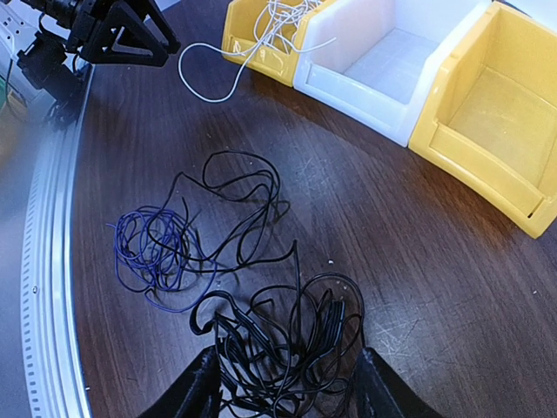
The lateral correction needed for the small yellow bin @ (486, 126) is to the right.
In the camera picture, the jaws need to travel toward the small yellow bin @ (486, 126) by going up.
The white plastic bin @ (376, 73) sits 0.281 m from the gripper's fingertips.
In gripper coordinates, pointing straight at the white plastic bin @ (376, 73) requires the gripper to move up.
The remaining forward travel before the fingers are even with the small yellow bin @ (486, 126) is 0.167 m.
